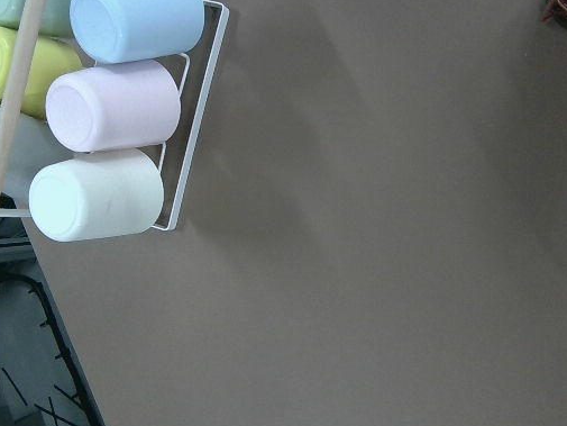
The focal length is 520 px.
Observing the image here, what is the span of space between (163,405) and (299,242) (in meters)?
0.22

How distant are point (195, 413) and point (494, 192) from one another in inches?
13.87

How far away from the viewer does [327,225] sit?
0.48 meters

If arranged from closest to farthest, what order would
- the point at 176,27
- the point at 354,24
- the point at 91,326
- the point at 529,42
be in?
the point at 176,27
the point at 529,42
the point at 354,24
the point at 91,326

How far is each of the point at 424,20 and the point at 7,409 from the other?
1.47 meters

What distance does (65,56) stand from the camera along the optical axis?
446 mm

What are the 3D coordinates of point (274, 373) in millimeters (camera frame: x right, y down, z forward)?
(-9, 152, 502)

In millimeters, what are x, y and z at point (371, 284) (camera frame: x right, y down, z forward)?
(78, 64, 473)

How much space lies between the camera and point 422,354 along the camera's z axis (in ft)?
1.51

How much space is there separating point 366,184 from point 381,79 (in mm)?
95

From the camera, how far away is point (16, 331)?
147.8cm

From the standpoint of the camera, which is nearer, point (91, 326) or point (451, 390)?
point (451, 390)

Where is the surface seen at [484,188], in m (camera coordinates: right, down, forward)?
(0.168, -0.021, 0.443)

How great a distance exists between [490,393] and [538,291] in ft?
0.31

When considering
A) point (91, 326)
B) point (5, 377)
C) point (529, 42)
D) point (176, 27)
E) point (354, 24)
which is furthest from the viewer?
point (5, 377)

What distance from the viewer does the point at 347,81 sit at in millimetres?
474

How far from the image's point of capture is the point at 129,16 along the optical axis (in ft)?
1.19

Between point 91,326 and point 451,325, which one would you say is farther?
point 91,326

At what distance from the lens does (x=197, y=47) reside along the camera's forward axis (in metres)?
0.52

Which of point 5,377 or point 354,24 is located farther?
point 5,377

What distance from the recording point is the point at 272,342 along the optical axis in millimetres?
502

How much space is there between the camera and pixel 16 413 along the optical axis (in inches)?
58.50

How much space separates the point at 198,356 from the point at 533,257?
0.32 metres
